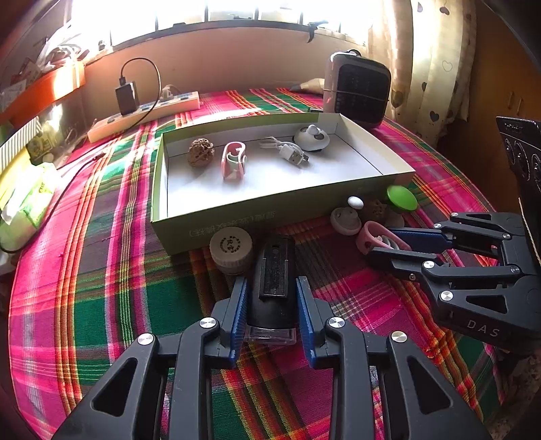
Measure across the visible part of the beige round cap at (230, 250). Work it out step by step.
Actual span ≈ 2.6 cm
Edges: (211, 255), (252, 246)
Apparent span = √((252 − 211)² + (255 − 246)²) = 42 px
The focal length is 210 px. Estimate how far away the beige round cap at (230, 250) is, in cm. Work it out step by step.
Distance from the camera = focal length × actual span ÷ apparent span = 210 × 2.6 ÷ 42 = 13.0 cm
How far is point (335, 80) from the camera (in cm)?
25.5
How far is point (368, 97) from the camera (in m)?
0.267
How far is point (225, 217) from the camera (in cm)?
12.9
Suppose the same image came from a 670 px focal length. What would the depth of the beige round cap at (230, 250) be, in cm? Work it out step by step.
Distance from the camera = focal length × actual span ÷ apparent span = 670 × 2.6 ÷ 42 = 41.5 cm
